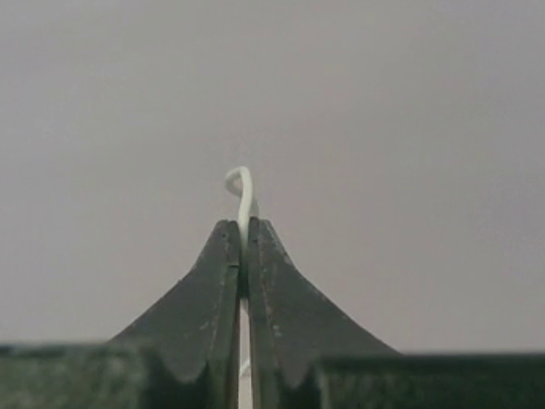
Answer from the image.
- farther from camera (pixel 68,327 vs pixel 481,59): Pixel 68,327
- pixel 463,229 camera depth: 66.7 cm
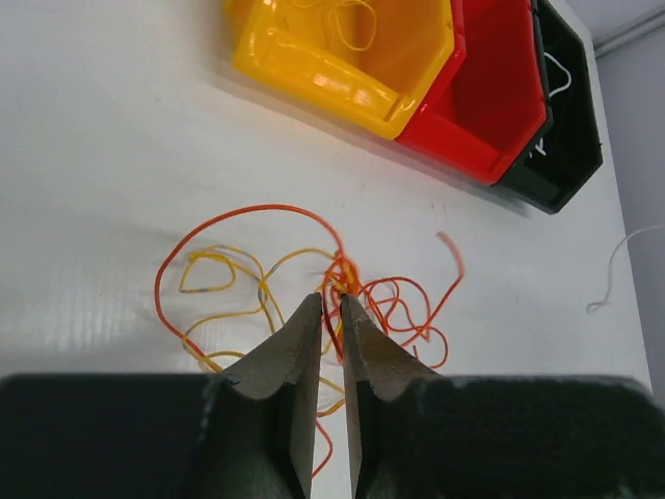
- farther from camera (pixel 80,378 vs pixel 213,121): Pixel 213,121
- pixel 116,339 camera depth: 17.8 cm
